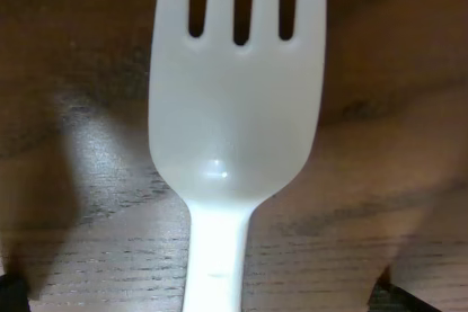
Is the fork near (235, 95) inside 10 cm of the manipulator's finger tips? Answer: Yep
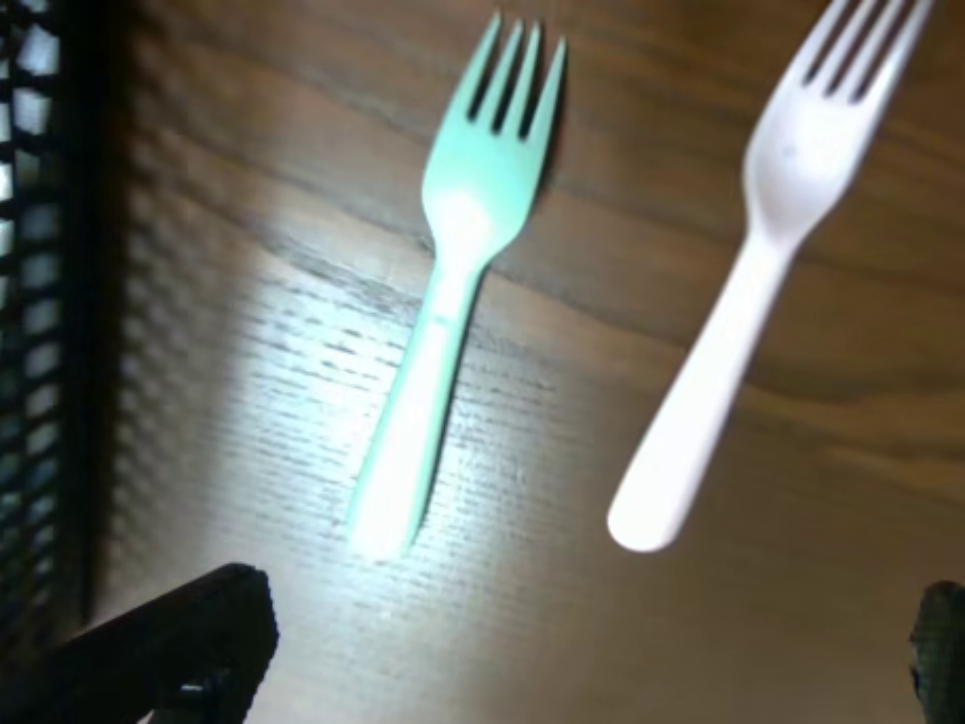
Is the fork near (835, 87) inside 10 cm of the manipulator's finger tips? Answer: Nope
